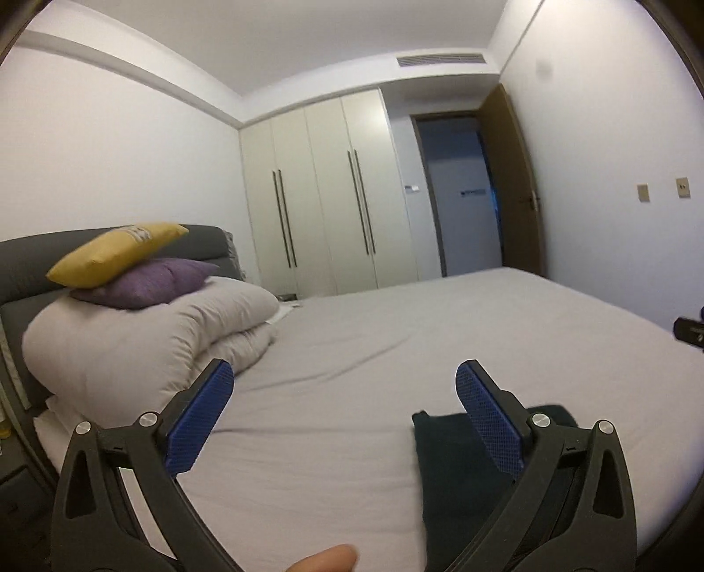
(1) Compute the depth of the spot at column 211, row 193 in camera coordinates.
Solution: Roughly 84.1 inches.
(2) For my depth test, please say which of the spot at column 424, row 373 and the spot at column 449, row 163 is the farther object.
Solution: The spot at column 449, row 163.
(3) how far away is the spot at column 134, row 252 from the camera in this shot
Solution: Roughly 26.1 inches.
